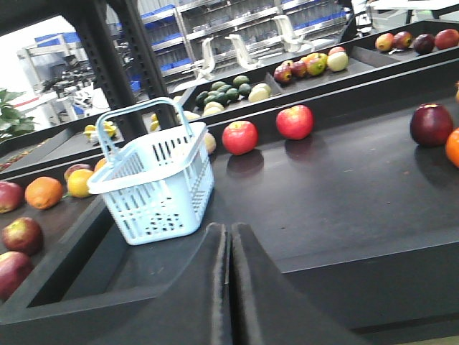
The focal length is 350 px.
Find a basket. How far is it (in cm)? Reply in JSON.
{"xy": [153, 182], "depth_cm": 61.9}
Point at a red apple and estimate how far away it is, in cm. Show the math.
Pixel: (239, 136)
Opposite edges: (221, 137), (257, 137)
Span in pixels = 257 - 221 = 36 px
Physical span ≈ 9.9 cm
Depth = focal length * physical span / span in pixels = 350 * 9.9 / 36 = 96.2 cm
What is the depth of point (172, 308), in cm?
6.9
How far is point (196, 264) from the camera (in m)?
0.09
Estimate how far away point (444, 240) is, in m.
0.38
